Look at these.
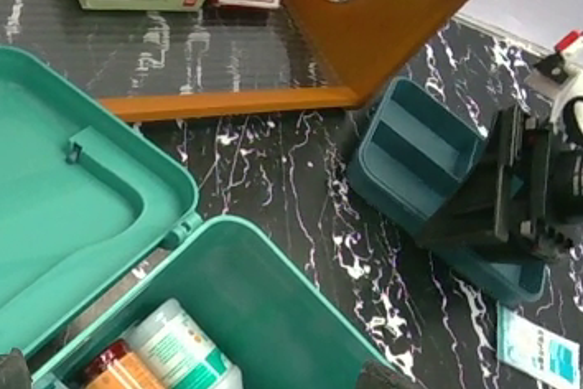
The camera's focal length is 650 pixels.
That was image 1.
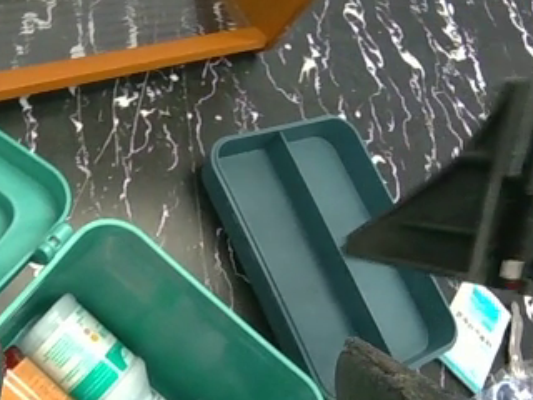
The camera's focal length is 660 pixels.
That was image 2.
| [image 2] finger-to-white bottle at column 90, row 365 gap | 22.3 centimetres |
